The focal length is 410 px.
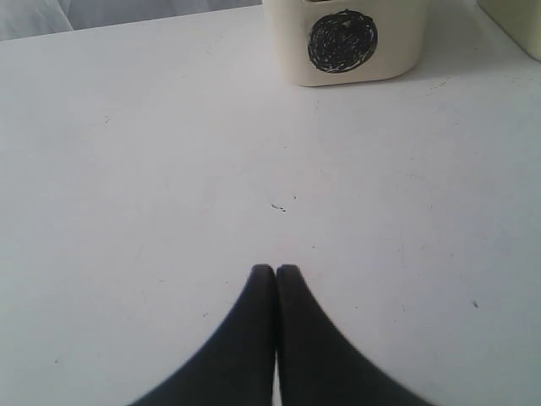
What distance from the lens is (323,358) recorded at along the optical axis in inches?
2.85

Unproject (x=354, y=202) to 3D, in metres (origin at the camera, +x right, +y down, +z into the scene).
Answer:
(0.059, 0.013, 0.288)

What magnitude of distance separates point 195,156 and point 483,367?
10.12 inches

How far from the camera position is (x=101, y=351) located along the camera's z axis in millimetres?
232

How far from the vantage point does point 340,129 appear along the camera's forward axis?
0.358 m

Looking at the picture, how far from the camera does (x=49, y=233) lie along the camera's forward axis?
0.313m

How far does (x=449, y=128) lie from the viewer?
336mm

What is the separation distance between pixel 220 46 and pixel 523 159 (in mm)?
388

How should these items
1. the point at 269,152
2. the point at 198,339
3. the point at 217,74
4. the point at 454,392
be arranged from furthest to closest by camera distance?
the point at 217,74
the point at 269,152
the point at 198,339
the point at 454,392

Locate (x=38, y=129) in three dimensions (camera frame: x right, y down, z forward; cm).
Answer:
(-24.2, -5.7, 44.1)

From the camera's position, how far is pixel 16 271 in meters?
0.288

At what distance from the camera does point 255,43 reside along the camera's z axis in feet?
1.780

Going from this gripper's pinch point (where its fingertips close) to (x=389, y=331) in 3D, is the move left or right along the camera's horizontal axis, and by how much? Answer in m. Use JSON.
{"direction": "right", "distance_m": 0.060}

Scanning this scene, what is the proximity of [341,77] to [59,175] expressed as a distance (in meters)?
0.269

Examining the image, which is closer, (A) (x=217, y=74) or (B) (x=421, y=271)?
(B) (x=421, y=271)

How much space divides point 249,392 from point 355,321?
0.172 m

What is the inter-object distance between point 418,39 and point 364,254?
8.38 inches

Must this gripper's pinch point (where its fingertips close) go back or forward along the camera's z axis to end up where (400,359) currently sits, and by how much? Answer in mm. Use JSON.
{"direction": "forward", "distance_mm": 84}

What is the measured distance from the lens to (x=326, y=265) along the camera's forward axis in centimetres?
25.2

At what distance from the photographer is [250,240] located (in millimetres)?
276

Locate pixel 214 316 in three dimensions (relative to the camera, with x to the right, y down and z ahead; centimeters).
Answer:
(-3.1, 7.5, 23.7)

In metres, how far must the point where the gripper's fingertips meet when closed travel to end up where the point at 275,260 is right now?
0.142

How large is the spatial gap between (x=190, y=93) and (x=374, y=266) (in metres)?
0.296

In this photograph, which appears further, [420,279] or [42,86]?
[42,86]

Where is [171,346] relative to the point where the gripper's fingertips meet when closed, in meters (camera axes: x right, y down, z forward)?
(-0.055, 0.056, 0.108)

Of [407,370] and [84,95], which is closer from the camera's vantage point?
[407,370]

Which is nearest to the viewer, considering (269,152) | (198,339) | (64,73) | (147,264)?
(198,339)
